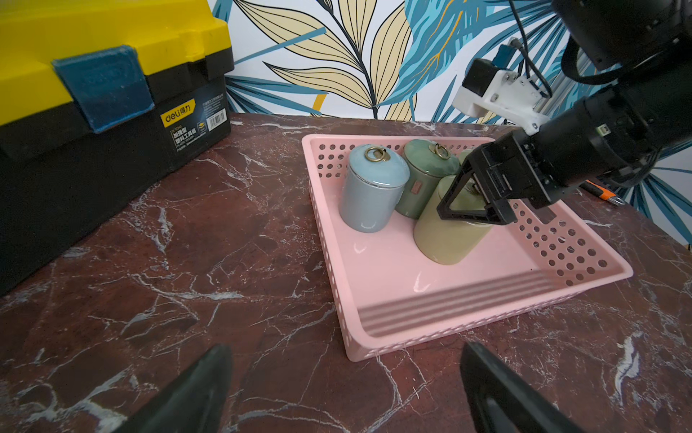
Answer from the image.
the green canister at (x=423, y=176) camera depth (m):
0.32
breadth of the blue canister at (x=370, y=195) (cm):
7
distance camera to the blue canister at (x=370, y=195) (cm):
29
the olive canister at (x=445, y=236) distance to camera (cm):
30
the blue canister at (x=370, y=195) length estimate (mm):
110
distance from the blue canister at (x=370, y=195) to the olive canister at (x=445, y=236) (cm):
11
